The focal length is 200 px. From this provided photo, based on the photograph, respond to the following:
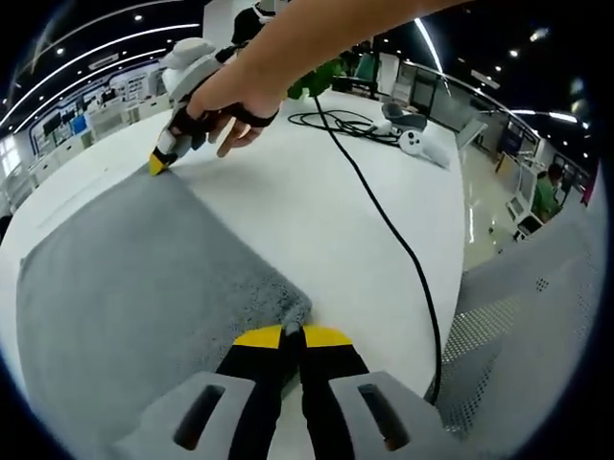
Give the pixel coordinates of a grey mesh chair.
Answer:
[518, 335]

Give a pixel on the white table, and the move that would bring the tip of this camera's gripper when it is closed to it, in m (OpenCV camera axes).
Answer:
(326, 182), offset (0.035, -0.116, 0.135)

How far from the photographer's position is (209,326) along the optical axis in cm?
11.3

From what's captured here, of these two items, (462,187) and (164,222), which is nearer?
(164,222)

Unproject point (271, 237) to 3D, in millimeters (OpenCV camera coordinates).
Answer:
(-28, 4, 182)

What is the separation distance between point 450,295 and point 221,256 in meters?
0.211

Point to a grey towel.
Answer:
[125,278]

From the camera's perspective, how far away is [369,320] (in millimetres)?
132

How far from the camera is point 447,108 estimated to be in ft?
13.274

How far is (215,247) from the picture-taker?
160 mm

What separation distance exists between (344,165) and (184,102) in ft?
0.820

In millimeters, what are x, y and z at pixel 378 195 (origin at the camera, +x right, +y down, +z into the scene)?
(102, -50, 252)

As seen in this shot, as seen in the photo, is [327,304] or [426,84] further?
[426,84]

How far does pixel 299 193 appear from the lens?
0.237m

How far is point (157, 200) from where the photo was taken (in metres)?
0.197

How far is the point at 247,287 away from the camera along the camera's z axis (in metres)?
0.136

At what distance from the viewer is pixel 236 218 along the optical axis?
197 millimetres

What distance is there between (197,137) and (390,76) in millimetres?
6994

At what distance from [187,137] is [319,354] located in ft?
0.876

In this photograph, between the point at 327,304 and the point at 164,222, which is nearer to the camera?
the point at 327,304

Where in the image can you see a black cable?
(387, 220)
